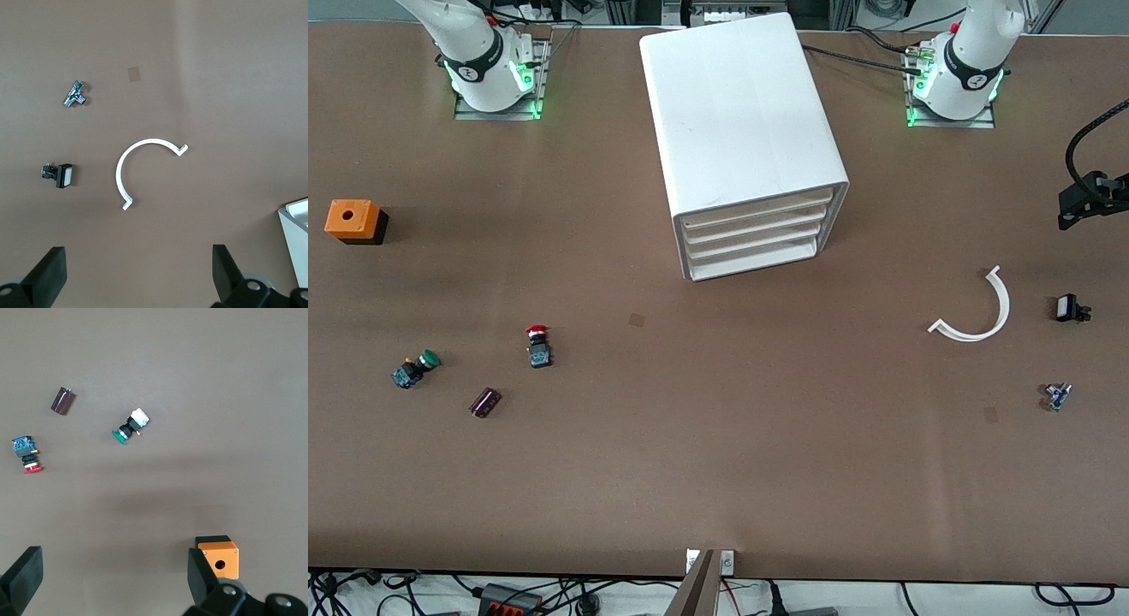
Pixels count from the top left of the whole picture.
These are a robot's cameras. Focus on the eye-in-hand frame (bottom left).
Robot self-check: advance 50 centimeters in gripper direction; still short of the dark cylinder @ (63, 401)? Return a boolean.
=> false
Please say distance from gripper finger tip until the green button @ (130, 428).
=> 37.9 centimeters
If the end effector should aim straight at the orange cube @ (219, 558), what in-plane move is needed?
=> 19.4 centimeters to the right; 18.2 centimeters down
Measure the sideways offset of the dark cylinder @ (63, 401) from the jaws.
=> 13.2 centimeters to the left
